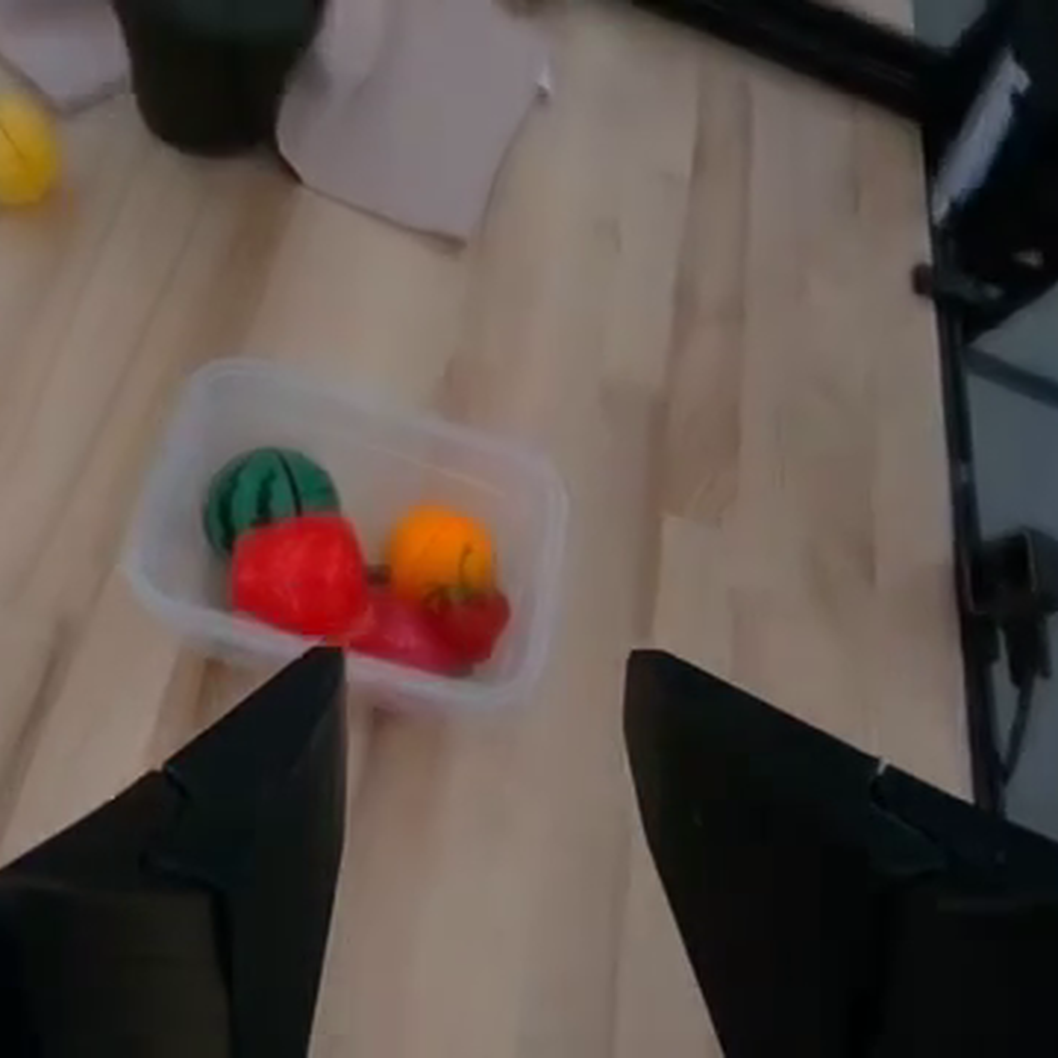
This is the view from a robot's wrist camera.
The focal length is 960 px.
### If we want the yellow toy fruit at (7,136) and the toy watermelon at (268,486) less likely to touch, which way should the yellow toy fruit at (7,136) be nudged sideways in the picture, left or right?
Left.

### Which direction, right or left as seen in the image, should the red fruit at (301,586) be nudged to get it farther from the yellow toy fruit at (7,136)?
Right.

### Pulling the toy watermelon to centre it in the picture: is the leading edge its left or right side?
Right.

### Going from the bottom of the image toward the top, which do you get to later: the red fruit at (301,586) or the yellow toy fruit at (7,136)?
The yellow toy fruit.

